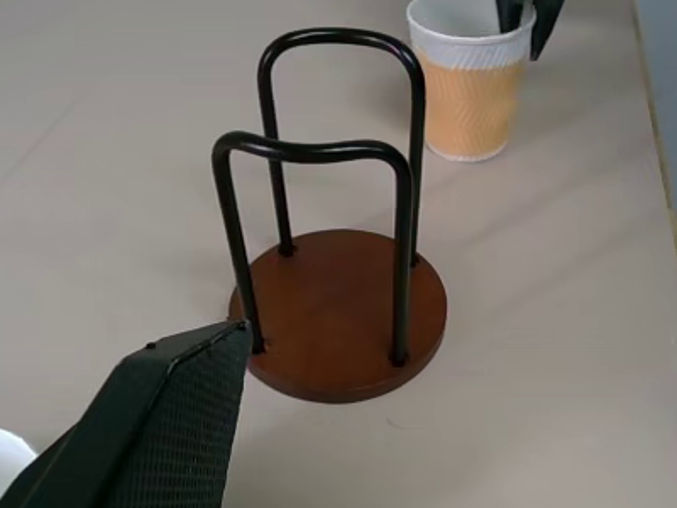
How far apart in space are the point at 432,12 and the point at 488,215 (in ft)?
0.401

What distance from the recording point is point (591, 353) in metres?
0.300

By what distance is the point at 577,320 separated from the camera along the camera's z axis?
315 millimetres

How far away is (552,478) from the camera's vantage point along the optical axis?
0.259m

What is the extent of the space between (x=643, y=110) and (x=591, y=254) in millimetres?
151

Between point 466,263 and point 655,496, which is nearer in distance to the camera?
point 655,496

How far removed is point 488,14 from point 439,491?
27.3 centimetres

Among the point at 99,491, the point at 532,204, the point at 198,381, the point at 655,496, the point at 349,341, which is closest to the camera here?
the point at 99,491

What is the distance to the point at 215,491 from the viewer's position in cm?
8.9

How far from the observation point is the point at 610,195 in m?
0.378

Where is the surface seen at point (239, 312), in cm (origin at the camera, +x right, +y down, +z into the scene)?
(-4.6, 2.8, 32.1)

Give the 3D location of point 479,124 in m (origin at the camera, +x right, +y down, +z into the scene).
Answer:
(0.083, -0.075, 0.387)

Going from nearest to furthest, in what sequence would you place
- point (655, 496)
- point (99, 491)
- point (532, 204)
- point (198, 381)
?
point (99, 491) < point (198, 381) < point (655, 496) < point (532, 204)

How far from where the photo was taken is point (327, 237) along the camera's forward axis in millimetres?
353

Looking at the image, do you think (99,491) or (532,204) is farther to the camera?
(532,204)

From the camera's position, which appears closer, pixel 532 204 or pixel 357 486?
pixel 357 486

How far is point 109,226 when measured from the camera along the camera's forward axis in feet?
1.266

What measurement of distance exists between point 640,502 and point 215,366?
0.738 feet

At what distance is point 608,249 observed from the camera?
13.66 inches

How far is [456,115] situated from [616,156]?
0.354ft

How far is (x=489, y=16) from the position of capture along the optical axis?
38.8cm

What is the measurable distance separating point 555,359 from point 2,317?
0.890 feet

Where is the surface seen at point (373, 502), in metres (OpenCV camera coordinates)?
(0.014, 0.098, 0.258)
